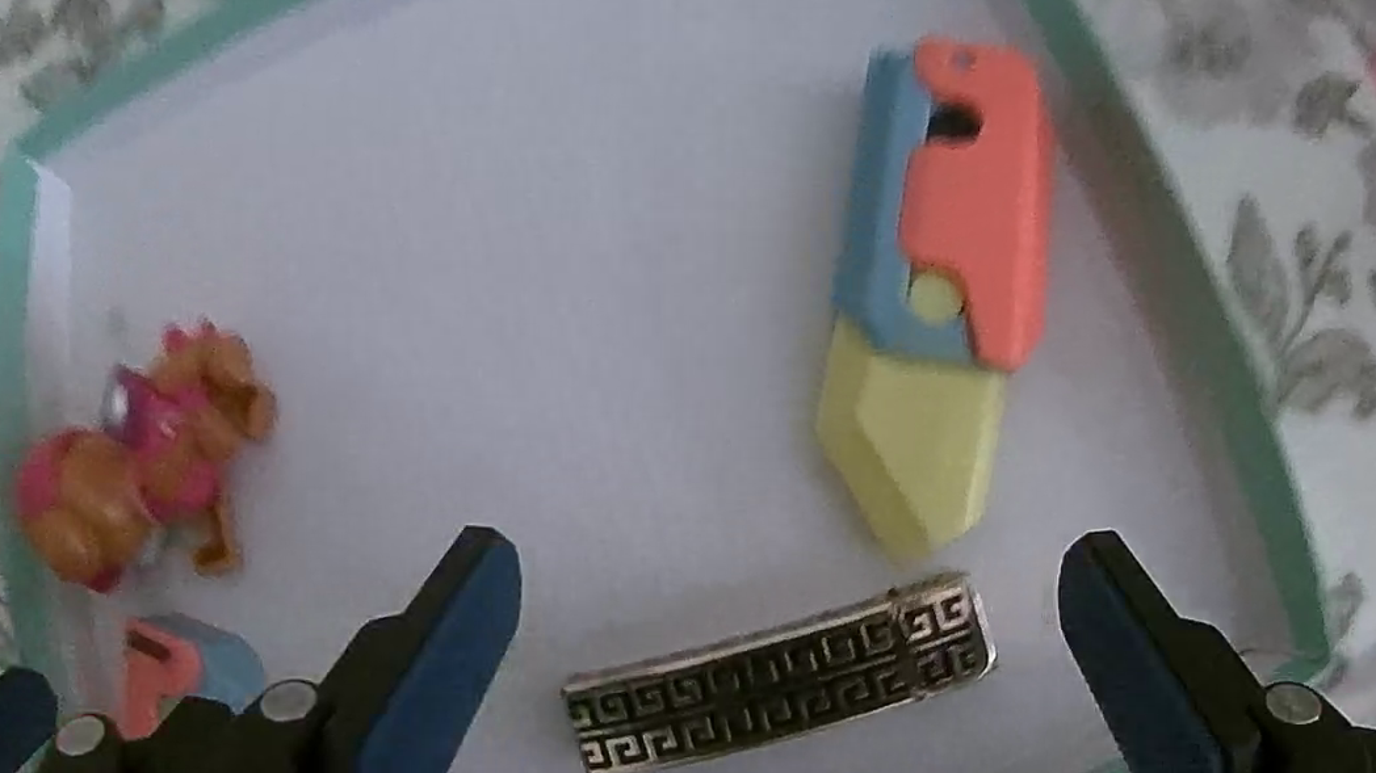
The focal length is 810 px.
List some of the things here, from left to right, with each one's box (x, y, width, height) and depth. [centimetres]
1. pink brown toy figurine: [16, 322, 261, 269]; 15.1 cm
2. colorful plastic toy knife: [815, 37, 239, 523]; 15.1 cm

